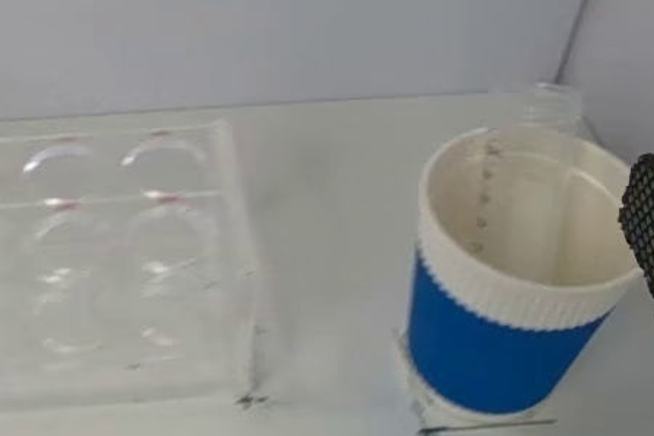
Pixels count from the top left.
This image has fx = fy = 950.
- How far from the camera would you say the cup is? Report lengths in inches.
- It's about 12.0 inches away.
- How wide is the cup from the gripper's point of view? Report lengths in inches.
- Best guess: 2.6 inches.
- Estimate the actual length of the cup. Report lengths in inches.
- It comes to about 4.2 inches.
